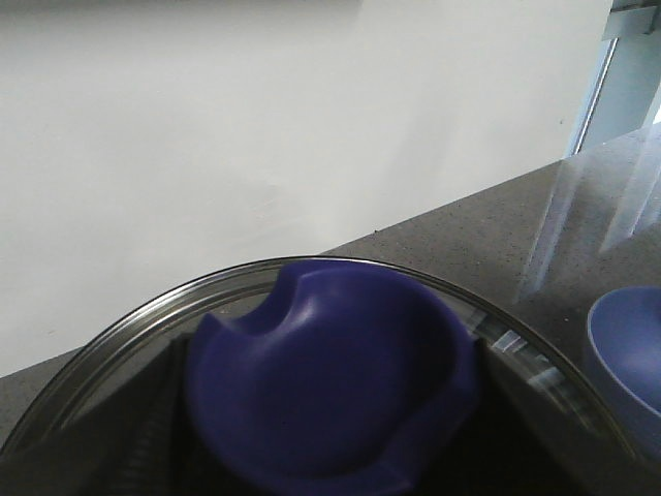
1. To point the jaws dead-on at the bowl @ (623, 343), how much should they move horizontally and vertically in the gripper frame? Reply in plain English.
Move 0.240 meters right and 0.161 meters down.
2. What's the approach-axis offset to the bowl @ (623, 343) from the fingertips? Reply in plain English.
Roughly 0.256 meters ahead of the tips.
